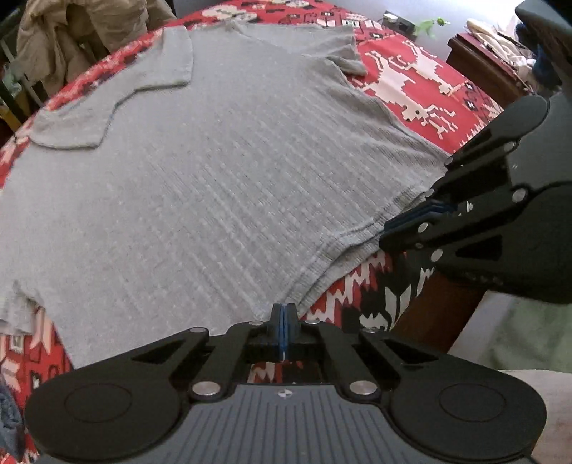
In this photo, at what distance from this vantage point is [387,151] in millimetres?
218

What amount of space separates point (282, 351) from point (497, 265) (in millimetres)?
91

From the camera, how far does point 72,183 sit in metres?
0.20

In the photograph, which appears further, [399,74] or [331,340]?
[399,74]

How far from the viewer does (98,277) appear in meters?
0.17

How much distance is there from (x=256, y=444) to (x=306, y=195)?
17.9cm

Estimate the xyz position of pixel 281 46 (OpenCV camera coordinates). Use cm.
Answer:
(-0.6, -26.3, 27.2)

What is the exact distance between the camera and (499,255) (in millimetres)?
85

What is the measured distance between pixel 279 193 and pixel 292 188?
0.01 m

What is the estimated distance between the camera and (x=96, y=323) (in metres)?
0.16

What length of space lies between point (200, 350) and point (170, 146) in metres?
0.20

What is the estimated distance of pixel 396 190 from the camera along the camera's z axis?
20.5cm

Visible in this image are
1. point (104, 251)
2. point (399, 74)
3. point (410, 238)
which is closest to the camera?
point (410, 238)

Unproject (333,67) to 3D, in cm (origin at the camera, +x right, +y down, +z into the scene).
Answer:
(5.3, -20.4, 24.5)

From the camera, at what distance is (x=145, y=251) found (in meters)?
0.18

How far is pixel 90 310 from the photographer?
0.529 feet

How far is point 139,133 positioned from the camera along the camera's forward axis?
0.22m

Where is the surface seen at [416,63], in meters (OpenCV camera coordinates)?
(0.192, -0.275, 0.288)

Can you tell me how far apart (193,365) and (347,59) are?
0.35 metres

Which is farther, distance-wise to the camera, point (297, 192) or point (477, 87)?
point (477, 87)

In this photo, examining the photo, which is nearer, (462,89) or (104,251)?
(104,251)

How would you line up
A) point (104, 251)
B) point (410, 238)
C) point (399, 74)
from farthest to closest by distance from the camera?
point (399, 74) > point (104, 251) > point (410, 238)

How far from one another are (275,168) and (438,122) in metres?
0.20
